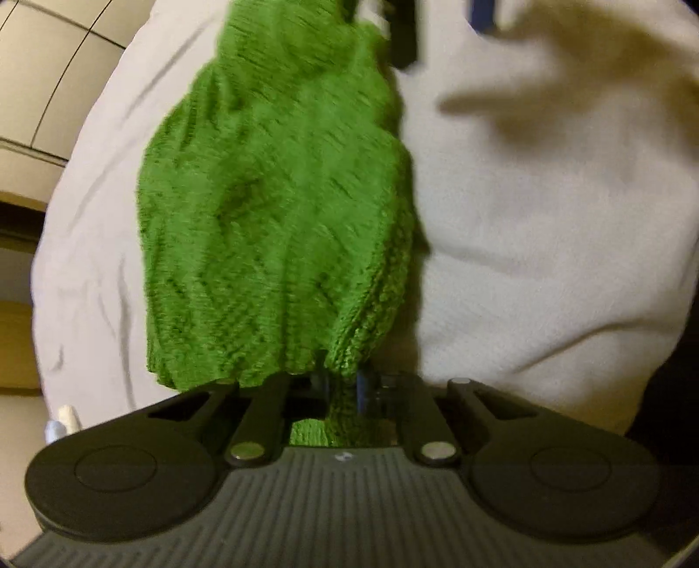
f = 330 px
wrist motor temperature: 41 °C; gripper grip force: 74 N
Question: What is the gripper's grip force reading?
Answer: 74 N

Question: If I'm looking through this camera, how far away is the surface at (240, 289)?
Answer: 19.6 cm

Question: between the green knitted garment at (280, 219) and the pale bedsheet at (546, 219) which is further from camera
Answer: the green knitted garment

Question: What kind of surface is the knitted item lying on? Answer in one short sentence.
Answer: It is lying on a pale, wrinkled cloth that looks like a sheet.

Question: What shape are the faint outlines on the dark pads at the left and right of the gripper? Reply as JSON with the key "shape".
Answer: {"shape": "oval"}

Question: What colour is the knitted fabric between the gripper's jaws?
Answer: Bright green

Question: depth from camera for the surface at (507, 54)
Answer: 14.5 cm

